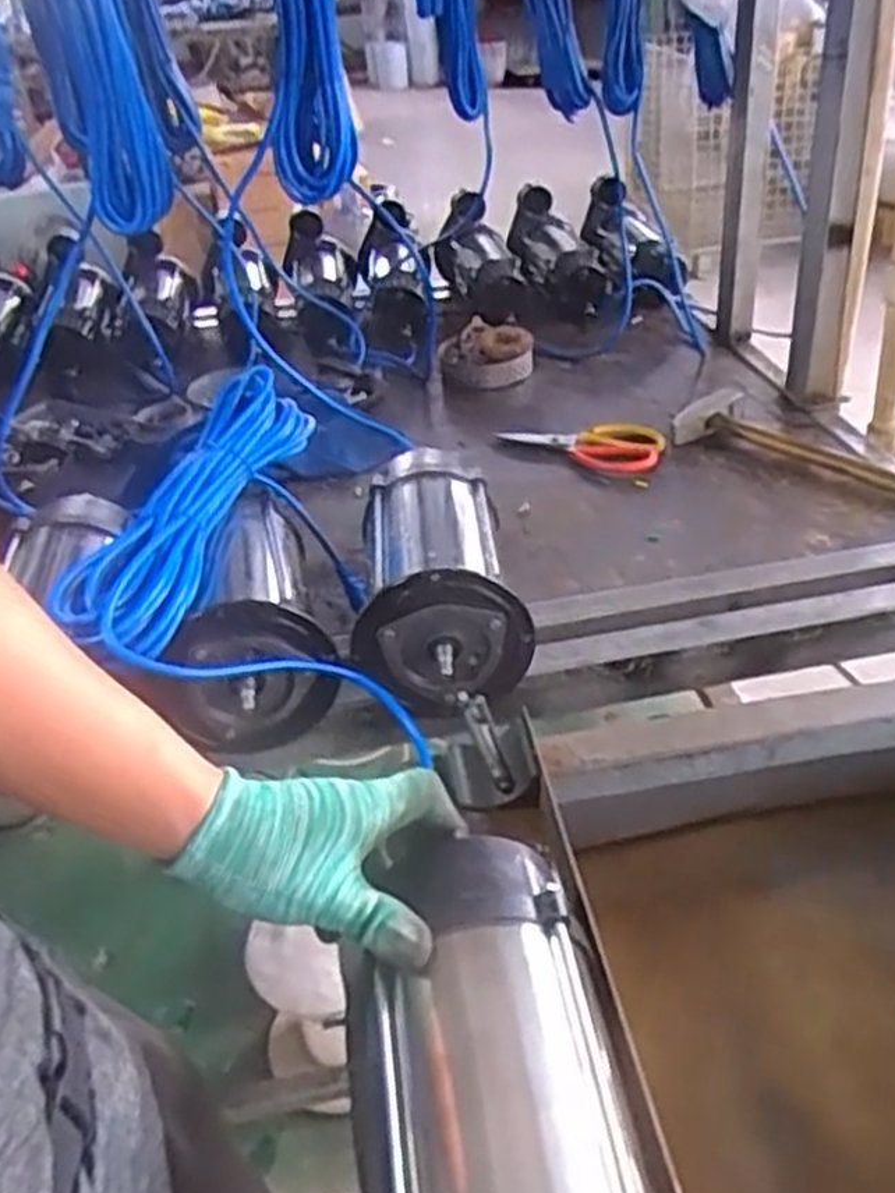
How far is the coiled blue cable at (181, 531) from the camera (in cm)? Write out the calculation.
Edges: (296, 402), (86, 644)
Real size ~ 27.2 cm
Size in the image = sqrt((296 - 86)**2 + (644 - 402)**2) = 320 px
Focal length ~ 990 px
Distance from the camera = focal length * real size / size in the image = 990 * 27.2 / 320 = 84.2 cm
